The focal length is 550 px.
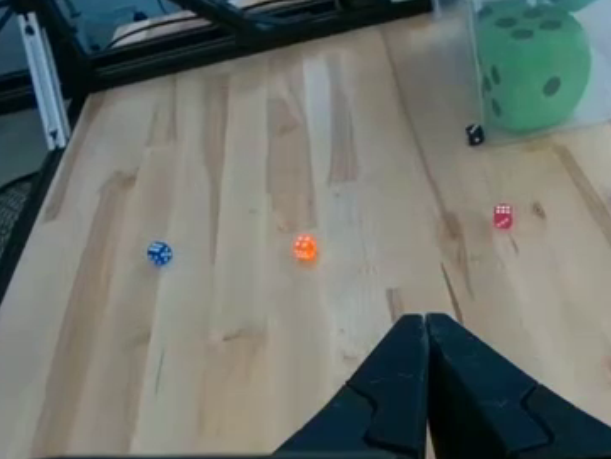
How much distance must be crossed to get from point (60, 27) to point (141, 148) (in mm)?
193

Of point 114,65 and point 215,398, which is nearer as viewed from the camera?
point 215,398

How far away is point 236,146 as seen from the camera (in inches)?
22.52

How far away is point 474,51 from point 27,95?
22.89 inches

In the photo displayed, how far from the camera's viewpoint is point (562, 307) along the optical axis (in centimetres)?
34.1

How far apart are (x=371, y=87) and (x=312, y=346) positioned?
1.040 feet

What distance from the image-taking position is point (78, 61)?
27.99 inches

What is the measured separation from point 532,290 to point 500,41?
0.19m

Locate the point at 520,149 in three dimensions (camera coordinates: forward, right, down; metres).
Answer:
(0.456, 0.185, -0.069)

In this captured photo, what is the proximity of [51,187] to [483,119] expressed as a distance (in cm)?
43.8

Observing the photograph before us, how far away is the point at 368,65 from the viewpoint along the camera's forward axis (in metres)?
0.62

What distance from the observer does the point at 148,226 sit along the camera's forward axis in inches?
20.37

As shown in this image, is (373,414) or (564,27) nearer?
(373,414)

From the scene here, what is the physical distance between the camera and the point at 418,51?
2.004 ft

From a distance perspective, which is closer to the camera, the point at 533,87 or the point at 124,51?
the point at 533,87

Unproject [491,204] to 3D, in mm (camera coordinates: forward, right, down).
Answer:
(423, 148, -20)

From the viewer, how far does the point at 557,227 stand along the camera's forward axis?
0.39 metres

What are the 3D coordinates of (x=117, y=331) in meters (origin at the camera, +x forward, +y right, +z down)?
(0.438, -0.140, 0.077)

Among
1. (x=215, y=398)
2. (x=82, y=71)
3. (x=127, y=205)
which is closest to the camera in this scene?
(x=215, y=398)

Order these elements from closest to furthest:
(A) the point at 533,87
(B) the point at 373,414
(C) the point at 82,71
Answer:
(B) the point at 373,414, (A) the point at 533,87, (C) the point at 82,71

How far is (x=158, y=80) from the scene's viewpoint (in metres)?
0.72

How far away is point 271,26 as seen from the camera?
68.7 centimetres

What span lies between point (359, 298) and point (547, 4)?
0.25m
